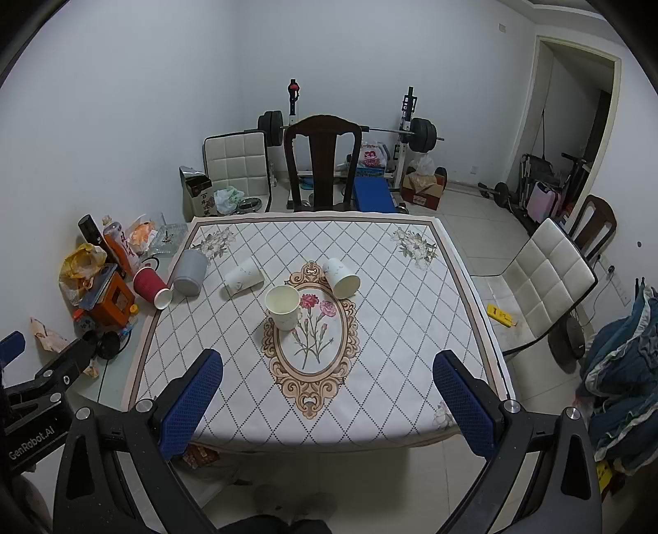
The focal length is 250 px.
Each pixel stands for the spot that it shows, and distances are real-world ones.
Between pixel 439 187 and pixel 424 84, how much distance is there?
105.9 centimetres

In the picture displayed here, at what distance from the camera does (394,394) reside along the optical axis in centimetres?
46.9

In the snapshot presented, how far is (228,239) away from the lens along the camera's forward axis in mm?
769

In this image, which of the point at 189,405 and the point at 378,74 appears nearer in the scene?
the point at 189,405

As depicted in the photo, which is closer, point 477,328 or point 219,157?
point 477,328

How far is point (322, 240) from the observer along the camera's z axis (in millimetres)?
772

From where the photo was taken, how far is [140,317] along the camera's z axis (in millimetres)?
568

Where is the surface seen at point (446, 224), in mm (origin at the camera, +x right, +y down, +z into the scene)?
(1091, -500, 2102)

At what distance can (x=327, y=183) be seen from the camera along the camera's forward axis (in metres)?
1.382

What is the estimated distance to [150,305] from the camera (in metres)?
0.597

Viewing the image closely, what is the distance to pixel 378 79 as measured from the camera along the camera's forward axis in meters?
1.748

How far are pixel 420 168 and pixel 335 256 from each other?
6.071 ft

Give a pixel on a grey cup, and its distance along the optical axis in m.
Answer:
[189,272], 0.583 m

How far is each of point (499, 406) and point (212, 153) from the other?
169.2 cm

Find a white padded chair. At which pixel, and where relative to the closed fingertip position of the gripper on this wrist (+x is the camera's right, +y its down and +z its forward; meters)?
(543,279), offset (0.967, -0.033, 0.699)

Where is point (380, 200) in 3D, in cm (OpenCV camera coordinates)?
(41.0, -60.6, 186.5)

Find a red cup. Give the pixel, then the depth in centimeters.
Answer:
(151,286), 55.1 centimeters

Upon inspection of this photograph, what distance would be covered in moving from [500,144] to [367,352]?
10.105 feet

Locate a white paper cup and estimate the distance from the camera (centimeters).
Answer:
[244, 276], 60.0 centimeters

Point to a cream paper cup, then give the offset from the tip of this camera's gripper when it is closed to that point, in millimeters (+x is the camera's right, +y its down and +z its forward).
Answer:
(283,307), offset (-91, 22, 387)

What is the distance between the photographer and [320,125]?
1.171 meters

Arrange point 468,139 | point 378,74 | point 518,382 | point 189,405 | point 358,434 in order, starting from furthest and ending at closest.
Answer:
point 468,139, point 378,74, point 518,382, point 358,434, point 189,405

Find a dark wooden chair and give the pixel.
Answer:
(322, 162)
